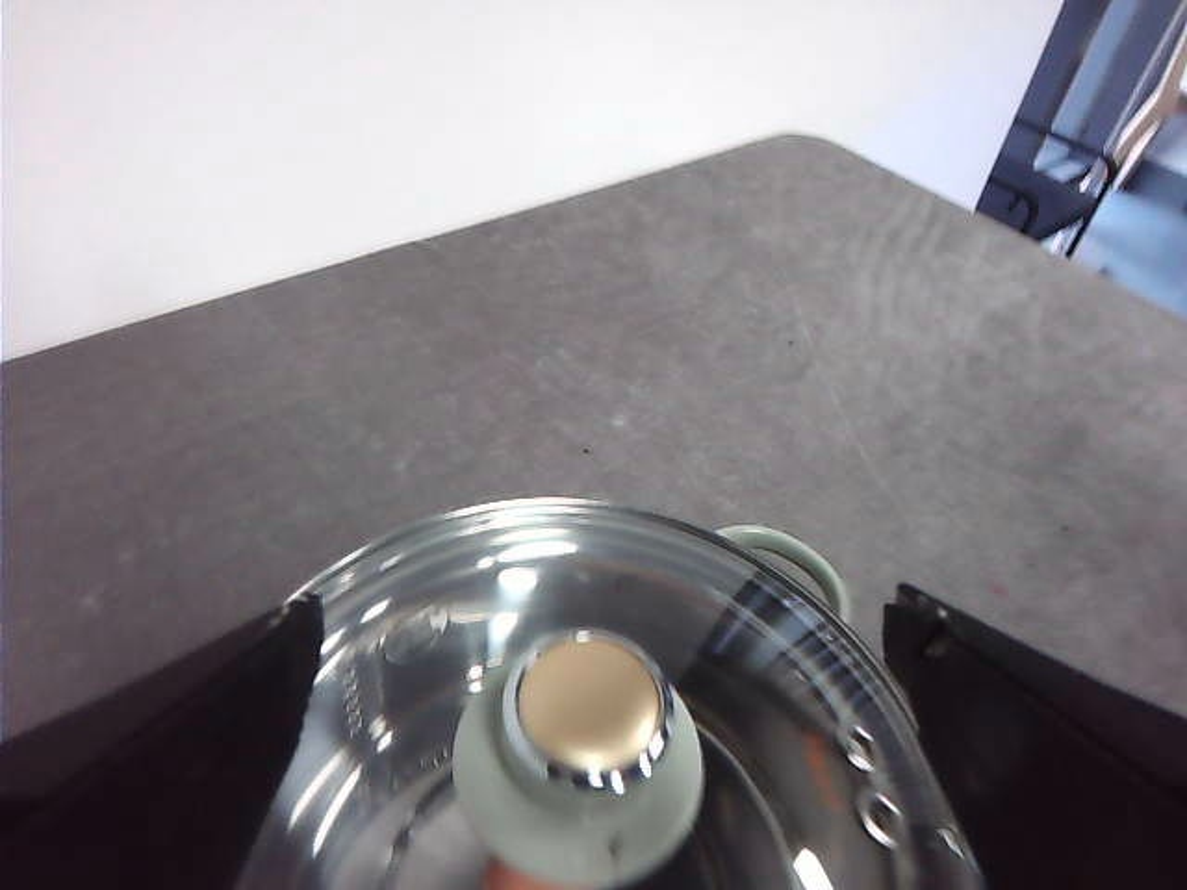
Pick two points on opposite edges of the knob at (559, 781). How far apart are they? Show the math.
Physical size ≈ 6.5 cm
Edges: (483, 839), (676, 694)
Size in pixels = √((676 - 483)² + (839 - 694)²) = 241 px
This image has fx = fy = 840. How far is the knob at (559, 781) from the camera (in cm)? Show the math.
Depth = focal length × physical size / size in pixels = 840 × 6.5 / 241 = 22.7 cm
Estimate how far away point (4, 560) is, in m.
0.468
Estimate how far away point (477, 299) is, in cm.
69.4
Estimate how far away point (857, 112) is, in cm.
109.2
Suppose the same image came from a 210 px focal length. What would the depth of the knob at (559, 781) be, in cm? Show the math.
Depth = focal length × physical size / size in pixels = 210 × 6.5 / 241 = 5.7 cm
